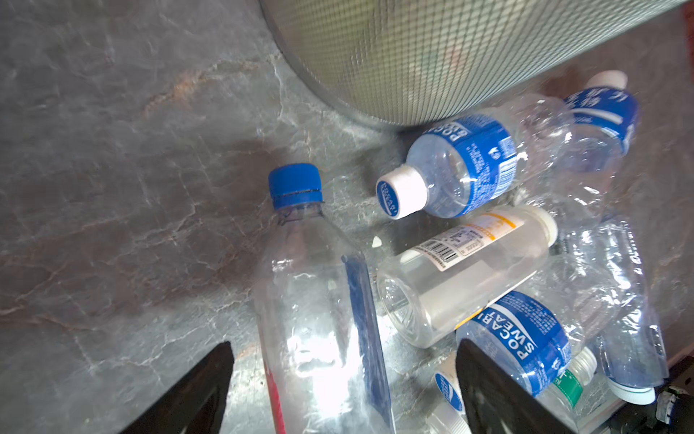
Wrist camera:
In a Cartesian frame with y pointing up over the image, would subtracting the y of the Pocari Sweat bottle at (495,147) from the y of the blue-capped bottle at (341,375) give a positive or negative number?

negative

To make the Pocari Sweat bottle at (495,147) bump the blue-capped bottle at (341,375) by a sideways shove, should the shove go rightward or leftward, as the camera sees it?

leftward

Scanning the photo from the right edge inward, does the blue-capped bottle at (341,375) show up later than the Pocari Sweat bottle at (495,147)?

yes

If you swept your eyes up from the bottom edge of the picture, which of the blue-capped bottle at (341,375) or the Pocari Sweat bottle at (495,147) would you come to first?

the blue-capped bottle

